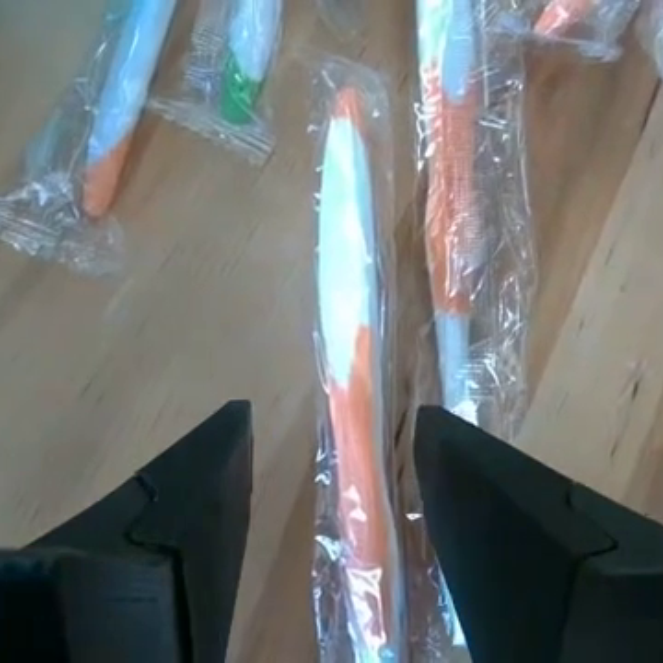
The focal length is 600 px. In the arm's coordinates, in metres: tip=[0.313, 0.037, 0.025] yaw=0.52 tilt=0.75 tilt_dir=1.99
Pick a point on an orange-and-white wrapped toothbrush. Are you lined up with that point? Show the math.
Orange-and-white wrapped toothbrush: pixel (352, 350)
Going straight down, the gripper lands at: (319, 461)
Gap right in the picture ~ 0.006 m
Gap up in the picture ~ 0.023 m
Picture right, in the arm's axes = (cos(yaw), sin(yaw)) = (cos(0.52), sin(0.52)) = (0.868, 0.497)
Picture up, in the arm's axes = (-sin(yaw), cos(yaw)) = (-0.497, 0.868)
Move = gap right * picture right + gap up * picture up = 0.006 * (0.868, 0.497) + 0.023 * (-0.497, 0.868) = (-0.006, 0.023) m
New position = tip + move = (0.313, 0.037) + (-0.006, 0.023) = (0.307, 0.060) m
Length of the move = sqrt((-0.006)**2 + 0.023**2) = 0.024 m
Lined up (within 0.02 m)? 0.024 >= 0.02, so no
